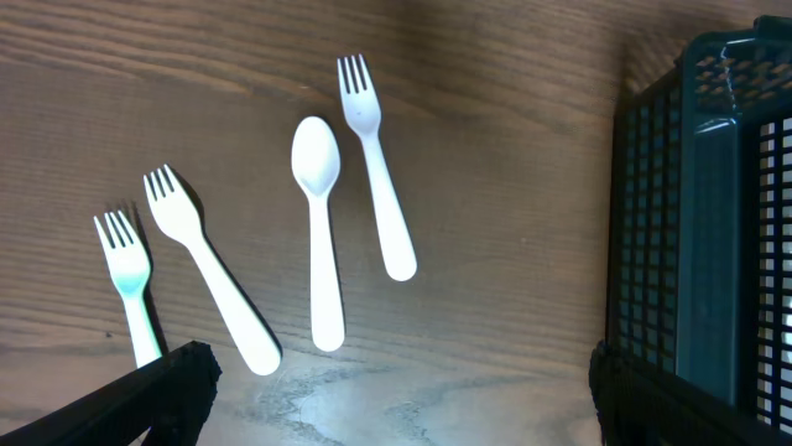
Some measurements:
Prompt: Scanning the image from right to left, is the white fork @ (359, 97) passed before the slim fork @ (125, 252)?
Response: yes

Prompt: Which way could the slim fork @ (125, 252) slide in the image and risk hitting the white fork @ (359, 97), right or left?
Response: right

